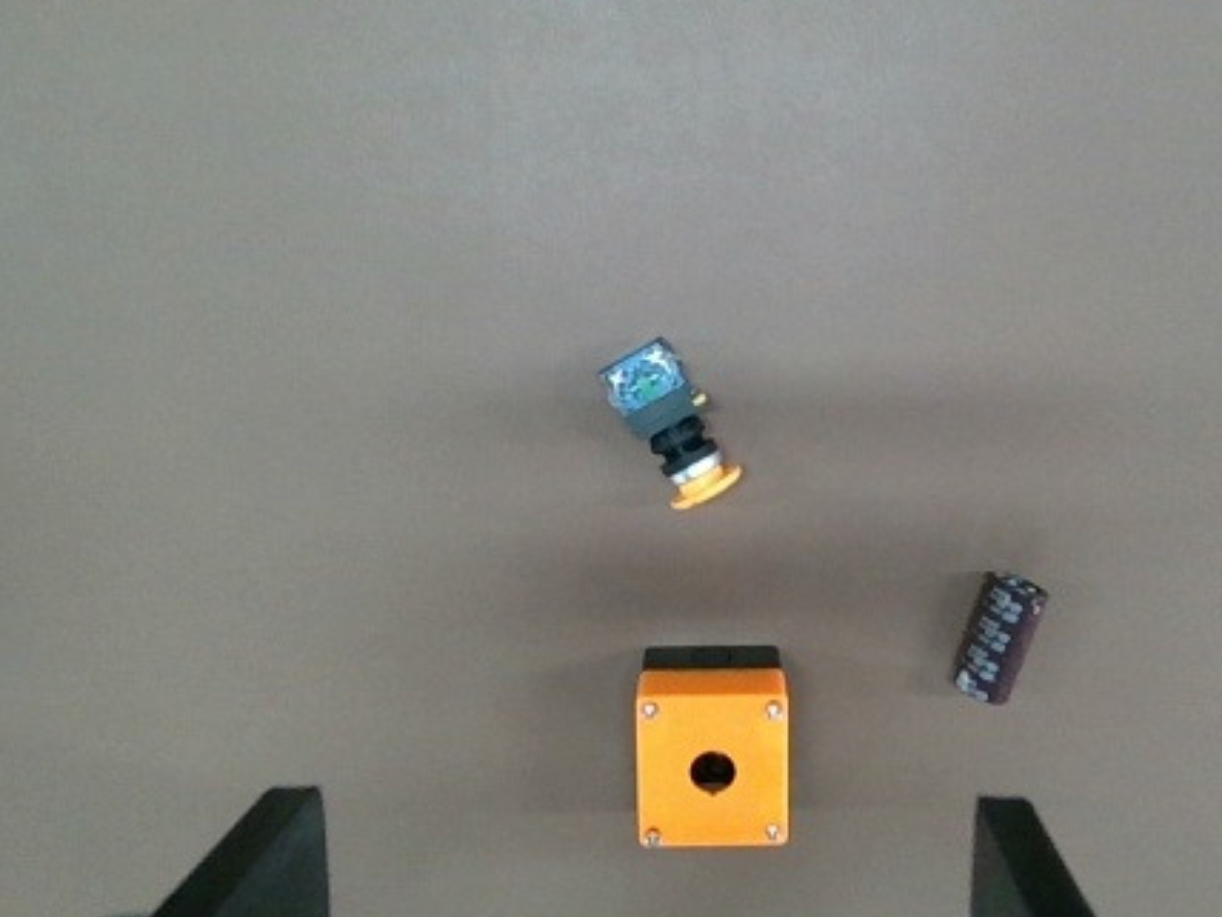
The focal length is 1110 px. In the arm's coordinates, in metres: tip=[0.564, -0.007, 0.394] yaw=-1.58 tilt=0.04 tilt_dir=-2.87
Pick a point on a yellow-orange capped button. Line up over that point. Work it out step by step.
Yellow-orange capped button: pixel (675, 427)
Where the gripper would land: (694, 428)
Offset right in the image ≈ -0.009 m
Offset up in the image ≈ 0.002 m
Image right, in the arm's axes = (cos(yaw), sin(yaw)) = (cos(-1.58), sin(-1.58)) = (-0.009, -1.000)
Image up, in the arm's axes = (-sin(yaw), cos(yaw)) = (1.000, -0.009)
Move = offset right × image right + offset up × image up = -0.009 × (-0.009, -1.000) + 0.002 × (1.000, -0.009) = (0.002, 0.009) m
Target = tip + move = (0.564, -0.007) + (0.002, 0.009) = (0.566, 0.002) m
Distance to move = √(0.002² + 0.009²) = 0.009 m
Lined up before moving (within 0.02 m)? 0.009 < 0.02, so yes
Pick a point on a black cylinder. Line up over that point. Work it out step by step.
Black cylinder: pixel (1000, 635)
Where the gripper would land: (694, 428)
Offset right in the image ≈ 0.152 m
Offset up in the image ≈ -0.108 m
Image right, in the arm's axes = (cos(yaw), sin(yaw)) = (cos(-1.58), sin(-1.58)) = (-0.009, -1.000)
Image up, in the arm's axes = (-sin(yaw), cos(yaw)) = (1.000, -0.009)
Move = offset right × image right + offset up × image up = 0.152 × (-0.009, -1.000) + (-0.108) × (1.000, -0.009) = (-0.109, -0.151) m
Target = tip + move = (0.564, -0.007) + (-0.109, -0.151) = (0.455, -0.158) m
Distance to move = √((-0.109)² + (-0.151)²) = 0.186 m
Lined up before moving (within 0.02 m)? 0.186 ≥ 0.02, so no
